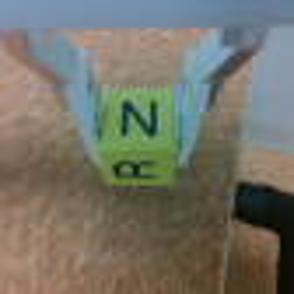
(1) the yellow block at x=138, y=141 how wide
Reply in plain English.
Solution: The span of the yellow block at x=138, y=141 from edge to edge is 0.033 metres.
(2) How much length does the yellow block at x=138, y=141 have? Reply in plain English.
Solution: Along its longest axis, the yellow block at x=138, y=141 measures 0.050 metres.
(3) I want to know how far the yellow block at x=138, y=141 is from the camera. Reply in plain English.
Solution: The depth of the yellow block at x=138, y=141 is 0.174 metres.
